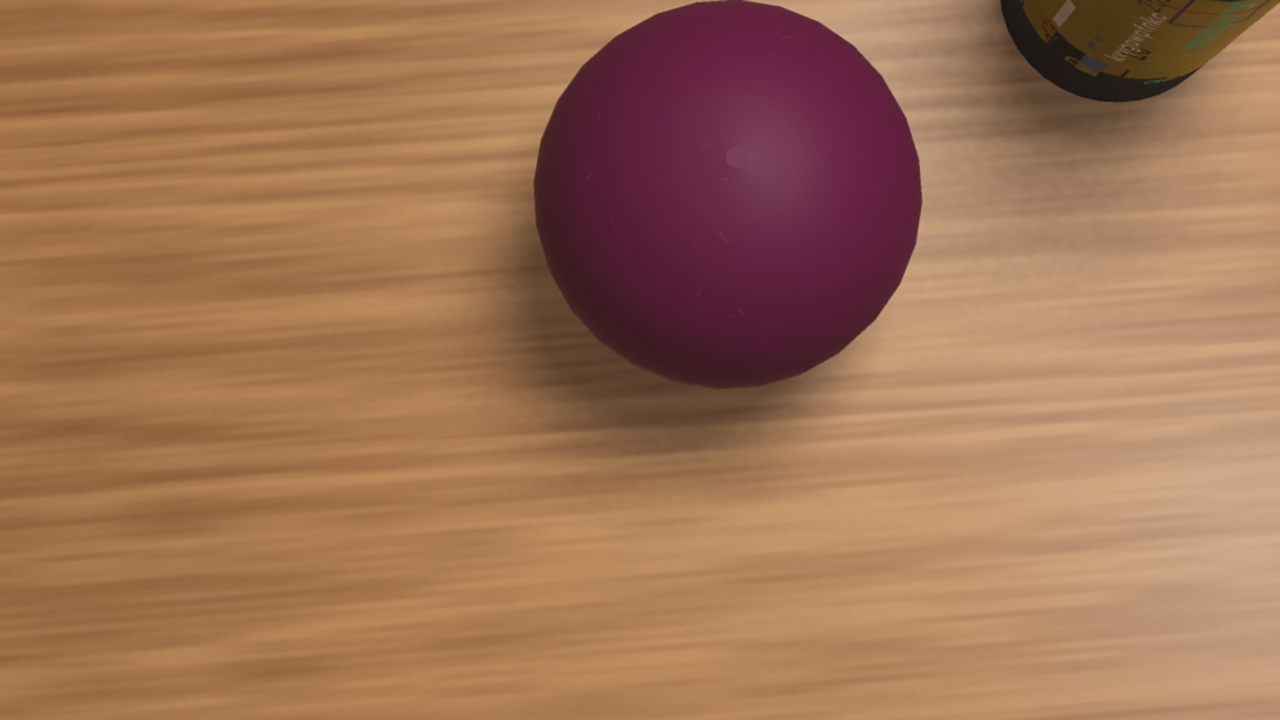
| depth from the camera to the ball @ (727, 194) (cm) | 29 |
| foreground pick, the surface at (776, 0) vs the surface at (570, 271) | surface at (570, 271) |
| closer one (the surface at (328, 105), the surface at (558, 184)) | surface at (558, 184) |
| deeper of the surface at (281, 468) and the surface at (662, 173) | surface at (281, 468) |
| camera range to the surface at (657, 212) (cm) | 29 |
